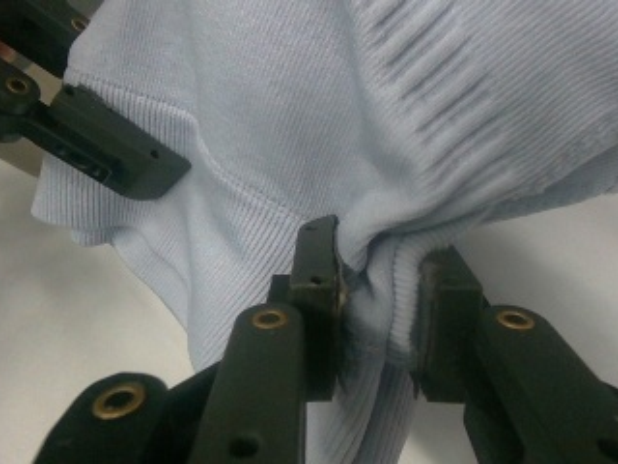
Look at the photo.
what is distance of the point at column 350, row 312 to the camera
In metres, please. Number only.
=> 0.085
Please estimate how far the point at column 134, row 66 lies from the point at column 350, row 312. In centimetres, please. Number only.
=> 8.1
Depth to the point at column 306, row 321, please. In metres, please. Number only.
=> 0.075
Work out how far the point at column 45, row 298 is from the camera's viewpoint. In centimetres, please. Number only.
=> 26.9
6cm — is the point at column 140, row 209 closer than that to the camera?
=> no
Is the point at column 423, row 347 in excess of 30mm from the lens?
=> yes
